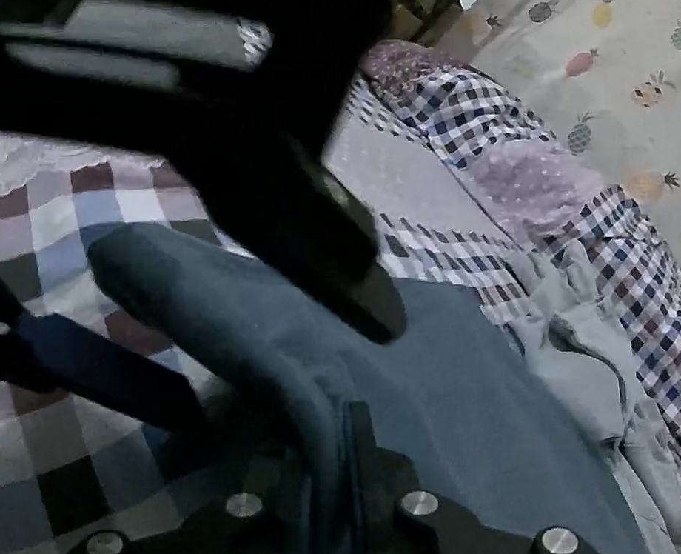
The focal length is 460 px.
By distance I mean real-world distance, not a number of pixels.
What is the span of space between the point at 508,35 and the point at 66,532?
1.705m

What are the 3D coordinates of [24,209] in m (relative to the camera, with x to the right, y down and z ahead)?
(-0.151, -0.034, 0.178)

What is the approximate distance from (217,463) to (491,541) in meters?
0.114

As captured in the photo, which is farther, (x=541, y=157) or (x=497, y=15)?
(x=497, y=15)

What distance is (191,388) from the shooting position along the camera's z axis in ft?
0.429

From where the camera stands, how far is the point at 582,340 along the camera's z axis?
43.5cm

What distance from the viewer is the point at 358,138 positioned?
60.4 cm

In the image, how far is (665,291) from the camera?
2.521 feet

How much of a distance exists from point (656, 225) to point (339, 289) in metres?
1.421

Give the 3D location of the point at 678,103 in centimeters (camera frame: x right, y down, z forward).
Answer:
(105.4, -55.3, 105.4)

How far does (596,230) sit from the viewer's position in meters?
0.797

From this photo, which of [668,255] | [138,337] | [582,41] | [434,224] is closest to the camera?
[138,337]

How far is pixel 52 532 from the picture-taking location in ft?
0.371

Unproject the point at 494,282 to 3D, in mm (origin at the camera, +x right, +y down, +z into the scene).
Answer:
(195, 6, 555)

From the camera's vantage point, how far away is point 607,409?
1.186ft

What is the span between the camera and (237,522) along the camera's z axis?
69mm

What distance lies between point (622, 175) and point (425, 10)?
2.789ft

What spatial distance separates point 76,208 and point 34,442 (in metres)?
0.110

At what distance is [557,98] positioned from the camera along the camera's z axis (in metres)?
1.289

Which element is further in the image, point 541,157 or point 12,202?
point 541,157

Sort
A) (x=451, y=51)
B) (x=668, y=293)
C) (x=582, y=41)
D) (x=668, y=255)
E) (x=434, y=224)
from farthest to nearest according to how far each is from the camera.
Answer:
(x=451, y=51)
(x=582, y=41)
(x=668, y=255)
(x=668, y=293)
(x=434, y=224)

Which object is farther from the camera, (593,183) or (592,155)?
(592,155)

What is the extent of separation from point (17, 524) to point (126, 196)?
159mm
